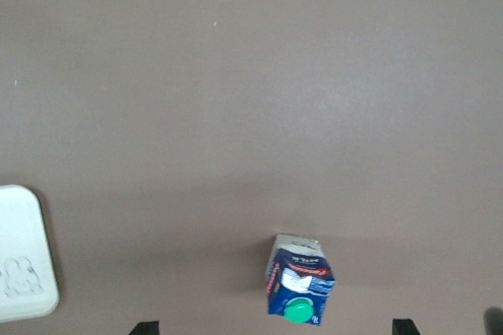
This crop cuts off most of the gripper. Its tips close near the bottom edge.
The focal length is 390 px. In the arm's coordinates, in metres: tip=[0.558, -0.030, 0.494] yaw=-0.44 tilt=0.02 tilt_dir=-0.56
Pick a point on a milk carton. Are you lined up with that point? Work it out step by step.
Milk carton: pixel (301, 280)
Going straight down, the gripper lands at: (285, 184)
Error right in the image ≈ 0.019 m
Error up in the image ≈ -0.086 m
Image right, in the arm's axes = (cos(yaw), sin(yaw)) = (cos(-0.44), sin(-0.44)) = (0.905, -0.426)
Image up, in the arm's axes = (-sin(yaw), cos(yaw)) = (0.426, 0.905)
Move = error right × image right + error up × image up = 0.019 × (0.905, -0.426) + (-0.086) × (0.426, 0.905) = (-0.019, -0.086) m
Target = tip + move = (0.558, -0.030) + (-0.019, -0.086) = (0.539, -0.116) m
Length of the move = √((-0.019)² + (-0.086)²) = 0.088 m
Lined up (within 0.02 m)? 0.088 ≥ 0.02, so no
